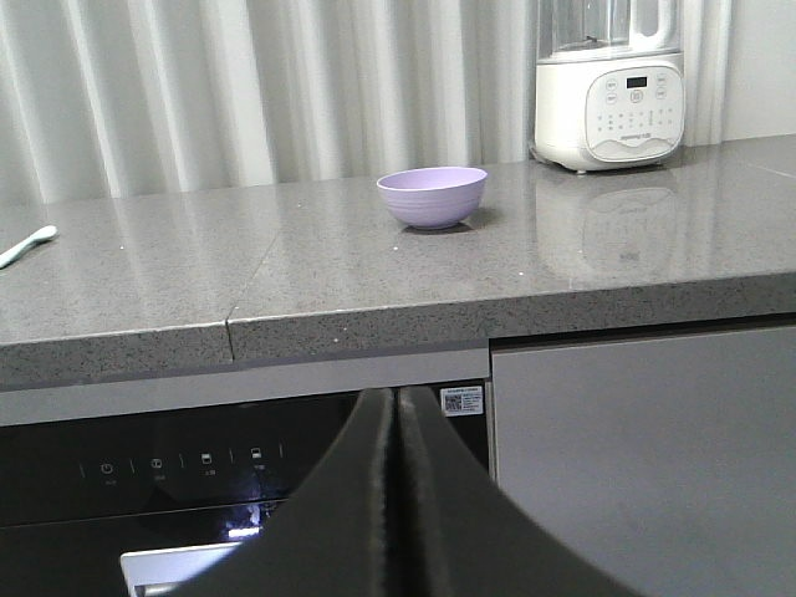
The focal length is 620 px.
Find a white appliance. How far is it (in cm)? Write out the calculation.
Location: (610, 61)
Endpoints: (536, 86), (683, 86)
Size in pixels = 683 - 536 = 147 px
True size ≈ 21.7 cm
Distance = focal length · true size / size in pixels = 620 · 21.7 / 147 = 91.5 cm
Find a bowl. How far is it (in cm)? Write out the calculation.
Location: (427, 198)
Endpoints: (385, 202), (481, 194)
Size in pixels = √((481 - 385)² + (202 - 194)²) = 96 px
True size ≈ 11.4 cm
Distance = focal length · true size / size in pixels = 620 · 11.4 / 96 = 73.6 cm
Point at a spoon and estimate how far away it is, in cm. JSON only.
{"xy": [42, 235], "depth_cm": 85.5}
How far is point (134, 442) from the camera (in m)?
0.592
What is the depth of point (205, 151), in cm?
115.3
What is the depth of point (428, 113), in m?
1.144
